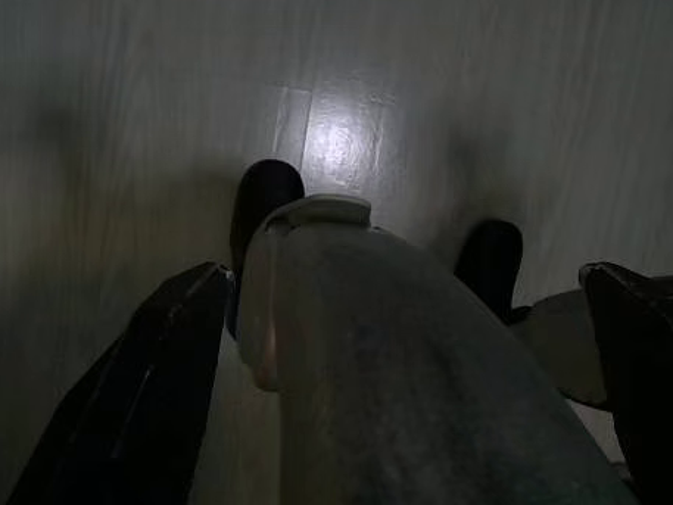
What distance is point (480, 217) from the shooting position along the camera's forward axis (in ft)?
2.09

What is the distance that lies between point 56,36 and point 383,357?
55.4 cm

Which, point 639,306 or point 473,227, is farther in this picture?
point 473,227

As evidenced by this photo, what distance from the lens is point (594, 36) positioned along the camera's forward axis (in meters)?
0.62

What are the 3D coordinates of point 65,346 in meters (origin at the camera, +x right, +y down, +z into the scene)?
(-0.268, 0.093, 0.612)

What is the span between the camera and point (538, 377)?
5.11 inches

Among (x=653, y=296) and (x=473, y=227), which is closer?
(x=653, y=296)

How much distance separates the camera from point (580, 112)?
2.066 ft

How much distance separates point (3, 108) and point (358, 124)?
1.110ft

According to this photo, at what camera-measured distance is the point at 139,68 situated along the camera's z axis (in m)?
0.58

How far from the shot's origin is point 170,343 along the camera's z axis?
0.274 ft

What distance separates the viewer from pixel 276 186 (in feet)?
1.92

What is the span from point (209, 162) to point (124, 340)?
541 mm

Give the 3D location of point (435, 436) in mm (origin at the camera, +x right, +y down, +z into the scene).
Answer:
(20, 37, 121)

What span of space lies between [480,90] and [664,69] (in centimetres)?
21.4

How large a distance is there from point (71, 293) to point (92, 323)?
1.39 inches

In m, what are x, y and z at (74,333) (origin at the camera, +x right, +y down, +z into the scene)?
(-0.259, 0.080, 0.611)

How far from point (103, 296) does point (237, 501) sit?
25.5cm

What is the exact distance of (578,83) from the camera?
624 millimetres

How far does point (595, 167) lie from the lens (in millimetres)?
644

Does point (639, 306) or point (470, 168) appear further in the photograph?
point (470, 168)
